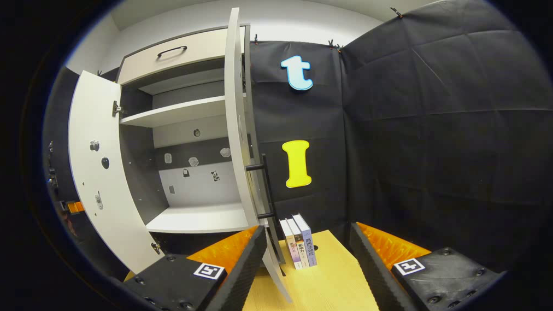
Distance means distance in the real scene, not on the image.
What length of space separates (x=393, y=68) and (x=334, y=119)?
18.8 cm

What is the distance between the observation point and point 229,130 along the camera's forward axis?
0.270ft

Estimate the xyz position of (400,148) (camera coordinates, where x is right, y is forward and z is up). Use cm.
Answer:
(20.3, 23.7, 1.2)

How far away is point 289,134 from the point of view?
1.169ft

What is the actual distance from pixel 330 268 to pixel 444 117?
29.8cm

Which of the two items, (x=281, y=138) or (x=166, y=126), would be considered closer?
(x=166, y=126)

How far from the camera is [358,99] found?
0.324 metres

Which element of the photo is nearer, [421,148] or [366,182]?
[421,148]

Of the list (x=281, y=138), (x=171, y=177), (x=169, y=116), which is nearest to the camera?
(x=169, y=116)

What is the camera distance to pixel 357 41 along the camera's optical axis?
0.953ft

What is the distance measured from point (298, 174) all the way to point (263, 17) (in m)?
0.483

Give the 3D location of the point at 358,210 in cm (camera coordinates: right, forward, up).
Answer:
(18.7, 36.3, -15.0)

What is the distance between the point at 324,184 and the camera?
37.9 centimetres

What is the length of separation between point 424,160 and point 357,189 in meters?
0.190

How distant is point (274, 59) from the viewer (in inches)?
13.37

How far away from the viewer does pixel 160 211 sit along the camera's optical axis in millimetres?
221

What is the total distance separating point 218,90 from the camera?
259 mm

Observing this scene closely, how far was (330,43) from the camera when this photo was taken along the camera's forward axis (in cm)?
36.8

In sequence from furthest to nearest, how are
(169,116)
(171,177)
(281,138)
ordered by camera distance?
(281,138), (171,177), (169,116)

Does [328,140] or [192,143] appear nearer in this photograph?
[192,143]

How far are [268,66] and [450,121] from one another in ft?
1.181

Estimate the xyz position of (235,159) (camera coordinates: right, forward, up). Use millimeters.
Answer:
(-20, 84, -2)
